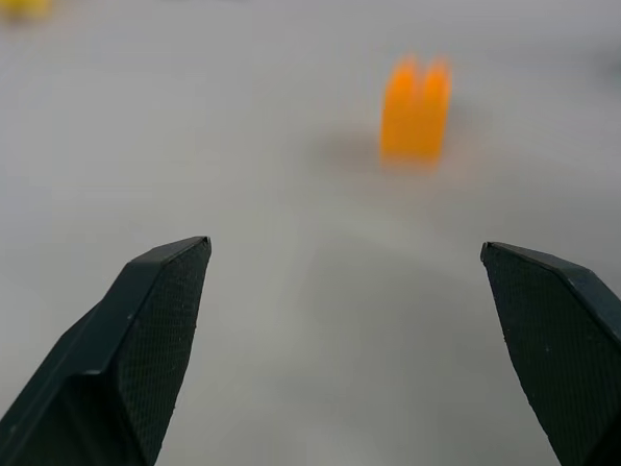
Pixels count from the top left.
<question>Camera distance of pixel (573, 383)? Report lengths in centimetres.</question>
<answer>around 6.7 cm</answer>
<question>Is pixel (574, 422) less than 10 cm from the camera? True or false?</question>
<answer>true</answer>
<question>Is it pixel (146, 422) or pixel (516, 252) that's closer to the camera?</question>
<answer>pixel (146, 422)</answer>
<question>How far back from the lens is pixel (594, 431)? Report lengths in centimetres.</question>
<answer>around 6.2 cm</answer>
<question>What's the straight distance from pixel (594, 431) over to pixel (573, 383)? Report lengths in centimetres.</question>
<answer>around 0.7 cm</answer>
